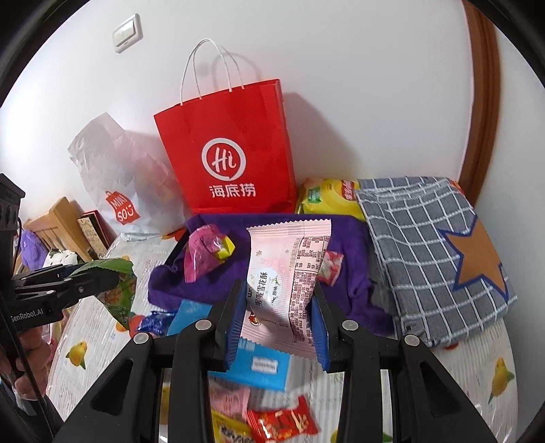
Q: What's the distance from my viewpoint to the pale pink snack packet located at x=286, y=273?
A: 0.110 m
Q: Q: distance between point x=416, y=237 and the grey checked cloth located at x=436, y=245?
A: 0.044 m
Q: Compute the depth of the grey checked cloth located at x=436, y=245 in camera coordinates.
A: 0.294 m
Q: need distance the blue box located at x=259, y=361 to the pale pink snack packet located at x=286, y=273
A: 0.135 m
